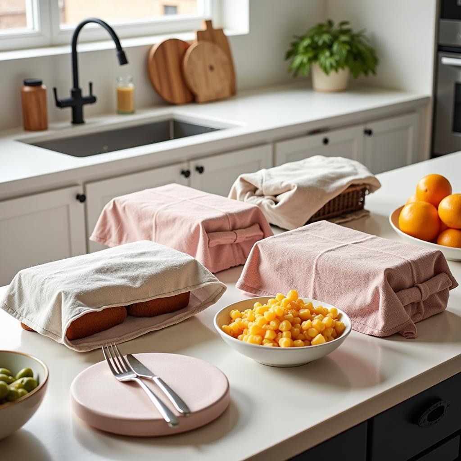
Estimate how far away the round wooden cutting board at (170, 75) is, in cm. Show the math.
Edges: (169, 38), (174, 104)
True span across the line of sight: about 30.6 cm
Span in the image = sqrt((174 - 169)^2 + (104 - 38)^2) = 66 px
Focal length: about 740 px
Depth = focal length * true span / span in the image = 740 * 30.6 / 66 = 343.1 cm
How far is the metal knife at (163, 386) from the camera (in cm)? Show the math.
Edges: (126, 357), (190, 413)
True span across the line of sight: about 11.8 cm
Span in the image = sqrt((190 - 126)^2 + (413 - 357)^2) = 85 px
Depth = focal length * true span / span in the image = 740 * 11.8 / 85 = 102.7 cm
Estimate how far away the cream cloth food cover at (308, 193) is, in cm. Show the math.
Edges: (230, 198), (363, 164)
True span across the line of sight: about 32.5 cm
Span in the image = sqrt((363 - 230)^2 + (198 - 164)^2) = 137 px
Depth = focal length * true span / span in the image = 740 * 32.5 / 137 = 175.5 cm
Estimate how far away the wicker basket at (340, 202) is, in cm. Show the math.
Edges: (306, 222), (366, 193)
True span across the line of sight: about 16.3 cm
Span in the image = sqrt((366 - 306)^2 + (222 - 193)^2) = 67 px
Depth = focal length * true span / span in the image = 740 * 16.3 / 67 = 180.0 cm
